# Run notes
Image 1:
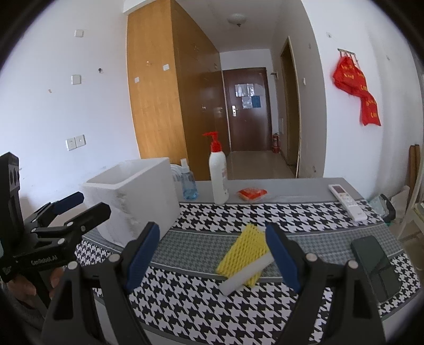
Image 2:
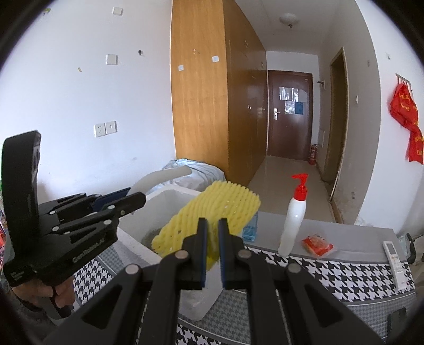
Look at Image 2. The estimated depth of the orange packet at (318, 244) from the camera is 0.315 m.
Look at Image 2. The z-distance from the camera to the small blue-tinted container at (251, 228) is 0.383 m.
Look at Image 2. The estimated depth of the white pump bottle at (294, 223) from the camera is 0.291 m.
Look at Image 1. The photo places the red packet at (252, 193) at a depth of 0.446 m.
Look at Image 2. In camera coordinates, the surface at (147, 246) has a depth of 0.281 m.
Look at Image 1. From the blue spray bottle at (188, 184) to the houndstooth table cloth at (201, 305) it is 0.350 m.
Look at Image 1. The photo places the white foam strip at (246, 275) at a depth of 0.217 m.
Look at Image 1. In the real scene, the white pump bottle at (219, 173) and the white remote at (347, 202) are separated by 0.370 m, point to point.
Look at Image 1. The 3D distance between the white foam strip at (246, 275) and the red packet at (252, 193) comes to 0.261 m.
